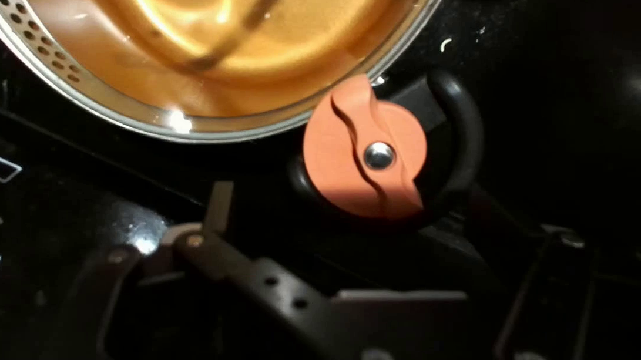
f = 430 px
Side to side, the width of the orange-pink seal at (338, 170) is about 60 millimeters.
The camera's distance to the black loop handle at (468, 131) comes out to 174 millimeters.
